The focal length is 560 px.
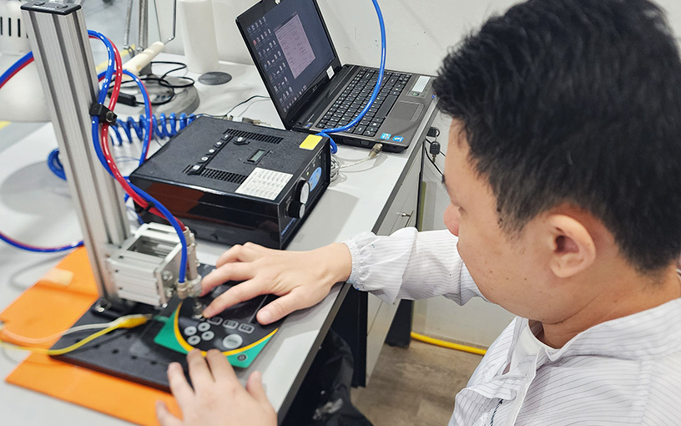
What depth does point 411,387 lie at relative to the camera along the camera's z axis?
1.84 m

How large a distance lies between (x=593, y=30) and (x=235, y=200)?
603 millimetres

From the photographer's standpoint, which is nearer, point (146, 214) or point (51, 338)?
point (51, 338)

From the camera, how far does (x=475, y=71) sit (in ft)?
1.86

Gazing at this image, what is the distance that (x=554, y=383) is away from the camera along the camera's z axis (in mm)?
641

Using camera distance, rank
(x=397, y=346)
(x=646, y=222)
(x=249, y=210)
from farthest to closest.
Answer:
1. (x=397, y=346)
2. (x=249, y=210)
3. (x=646, y=222)

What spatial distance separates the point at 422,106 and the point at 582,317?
2.78 feet

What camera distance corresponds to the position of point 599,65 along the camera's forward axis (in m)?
0.49

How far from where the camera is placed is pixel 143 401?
0.72 meters

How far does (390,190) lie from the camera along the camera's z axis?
1140 mm

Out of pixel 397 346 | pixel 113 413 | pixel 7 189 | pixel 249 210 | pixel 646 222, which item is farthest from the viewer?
pixel 397 346

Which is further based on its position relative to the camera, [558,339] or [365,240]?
[365,240]

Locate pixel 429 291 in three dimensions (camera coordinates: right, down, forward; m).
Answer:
(0.16, 0.15, 1.03)

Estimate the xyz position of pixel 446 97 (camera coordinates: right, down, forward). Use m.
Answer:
(0.11, -0.12, 0.60)

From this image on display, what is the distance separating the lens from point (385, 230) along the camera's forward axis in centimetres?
119

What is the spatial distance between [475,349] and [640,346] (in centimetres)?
146

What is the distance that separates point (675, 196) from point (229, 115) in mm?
1019

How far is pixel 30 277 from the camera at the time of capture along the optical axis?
927 mm

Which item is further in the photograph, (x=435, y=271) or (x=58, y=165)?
(x=58, y=165)

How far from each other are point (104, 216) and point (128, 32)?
0.88 m

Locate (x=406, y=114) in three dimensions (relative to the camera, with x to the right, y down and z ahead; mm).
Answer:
(160, -241, 1371)

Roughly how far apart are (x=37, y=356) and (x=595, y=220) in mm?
730

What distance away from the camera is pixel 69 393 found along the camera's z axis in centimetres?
73
